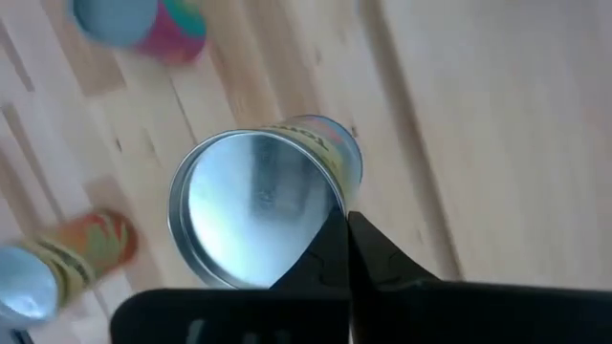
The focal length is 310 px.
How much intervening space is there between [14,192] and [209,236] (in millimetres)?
335

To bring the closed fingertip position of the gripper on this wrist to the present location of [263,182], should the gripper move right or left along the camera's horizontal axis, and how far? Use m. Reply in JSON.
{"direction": "left", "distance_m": 0.030}

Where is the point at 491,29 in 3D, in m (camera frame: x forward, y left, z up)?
(0.265, -0.155, 0.125)

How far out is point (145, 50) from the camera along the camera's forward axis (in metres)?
0.225

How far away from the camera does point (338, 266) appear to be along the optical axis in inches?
2.65

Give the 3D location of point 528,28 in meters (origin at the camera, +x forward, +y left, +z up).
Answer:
(0.263, -0.185, 0.124)

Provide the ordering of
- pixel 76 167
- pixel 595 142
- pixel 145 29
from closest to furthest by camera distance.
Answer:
pixel 145 29 → pixel 595 142 → pixel 76 167

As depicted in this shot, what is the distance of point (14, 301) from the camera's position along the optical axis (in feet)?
0.759

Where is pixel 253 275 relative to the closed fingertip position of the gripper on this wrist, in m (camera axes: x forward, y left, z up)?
(0.020, 0.034, -0.024)

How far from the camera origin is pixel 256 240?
12.7 cm

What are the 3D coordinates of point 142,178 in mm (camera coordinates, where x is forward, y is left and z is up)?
(313, 170, -4)

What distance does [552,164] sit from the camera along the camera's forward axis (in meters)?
0.280

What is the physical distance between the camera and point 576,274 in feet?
0.969

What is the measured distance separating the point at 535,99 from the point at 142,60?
0.360 meters

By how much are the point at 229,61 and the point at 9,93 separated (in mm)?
228

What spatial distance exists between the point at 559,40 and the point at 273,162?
0.288 metres

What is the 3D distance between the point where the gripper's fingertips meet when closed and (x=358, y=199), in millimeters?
195

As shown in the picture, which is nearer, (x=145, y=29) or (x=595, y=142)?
(x=145, y=29)

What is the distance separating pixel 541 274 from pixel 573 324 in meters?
0.336

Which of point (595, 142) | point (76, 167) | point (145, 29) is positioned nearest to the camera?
point (145, 29)

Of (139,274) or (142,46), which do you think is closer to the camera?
(142,46)

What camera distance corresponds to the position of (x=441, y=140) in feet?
0.933

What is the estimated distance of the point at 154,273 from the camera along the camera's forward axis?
33.1cm

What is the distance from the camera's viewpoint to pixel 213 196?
0.127 meters

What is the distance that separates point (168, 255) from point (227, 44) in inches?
8.72

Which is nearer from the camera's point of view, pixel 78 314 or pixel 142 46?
pixel 142 46

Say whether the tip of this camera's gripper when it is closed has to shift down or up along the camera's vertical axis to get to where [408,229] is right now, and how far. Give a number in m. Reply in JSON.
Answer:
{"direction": "down", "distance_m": 0.036}
